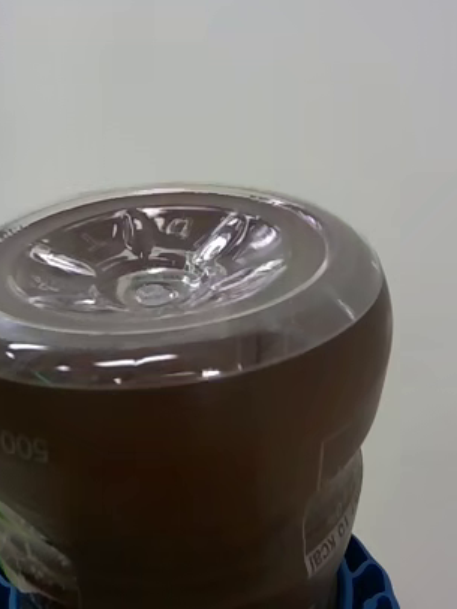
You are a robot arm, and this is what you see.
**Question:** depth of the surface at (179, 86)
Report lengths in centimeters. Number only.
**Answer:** 45.5

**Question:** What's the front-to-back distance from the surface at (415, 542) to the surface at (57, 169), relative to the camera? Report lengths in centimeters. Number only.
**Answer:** 19.9

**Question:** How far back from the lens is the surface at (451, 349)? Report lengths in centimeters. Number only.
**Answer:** 35.6

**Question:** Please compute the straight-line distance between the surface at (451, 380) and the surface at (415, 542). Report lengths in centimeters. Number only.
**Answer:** 10.8

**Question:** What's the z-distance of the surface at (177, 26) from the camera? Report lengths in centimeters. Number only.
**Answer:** 45.5

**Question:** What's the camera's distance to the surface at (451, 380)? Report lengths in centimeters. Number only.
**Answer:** 35.6

